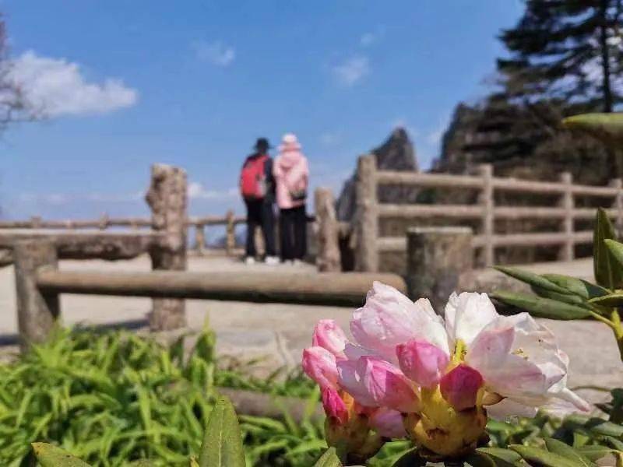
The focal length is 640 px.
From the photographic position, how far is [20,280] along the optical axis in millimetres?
2949

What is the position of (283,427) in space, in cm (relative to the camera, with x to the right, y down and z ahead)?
(-8, 55, 179)

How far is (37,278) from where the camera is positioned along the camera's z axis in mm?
2949

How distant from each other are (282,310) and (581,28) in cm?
1590

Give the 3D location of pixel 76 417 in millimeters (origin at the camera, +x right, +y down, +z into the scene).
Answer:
(-721, 565, 1952)

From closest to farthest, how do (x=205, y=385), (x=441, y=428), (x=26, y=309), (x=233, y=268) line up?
(x=441, y=428)
(x=205, y=385)
(x=26, y=309)
(x=233, y=268)

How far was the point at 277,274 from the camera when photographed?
2.24m

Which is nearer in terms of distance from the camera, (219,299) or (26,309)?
(219,299)

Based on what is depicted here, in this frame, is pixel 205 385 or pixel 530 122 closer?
pixel 205 385

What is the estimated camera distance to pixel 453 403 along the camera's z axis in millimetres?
389

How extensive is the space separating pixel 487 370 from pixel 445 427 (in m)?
0.04

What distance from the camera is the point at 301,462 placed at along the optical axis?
162cm

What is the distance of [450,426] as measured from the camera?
396mm

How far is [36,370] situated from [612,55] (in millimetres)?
18169

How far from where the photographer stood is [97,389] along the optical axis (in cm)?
210

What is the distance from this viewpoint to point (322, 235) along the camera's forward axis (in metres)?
7.27

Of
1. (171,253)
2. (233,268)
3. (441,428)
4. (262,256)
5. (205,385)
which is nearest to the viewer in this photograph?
(441,428)

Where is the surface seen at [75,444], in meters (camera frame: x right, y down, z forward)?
(-0.69, 0.61, 1.84)

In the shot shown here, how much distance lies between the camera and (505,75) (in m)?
19.2

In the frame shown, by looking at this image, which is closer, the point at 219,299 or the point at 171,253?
the point at 219,299

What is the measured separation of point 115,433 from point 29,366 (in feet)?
2.51

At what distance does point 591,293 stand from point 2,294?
767 centimetres

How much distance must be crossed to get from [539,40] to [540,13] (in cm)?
96
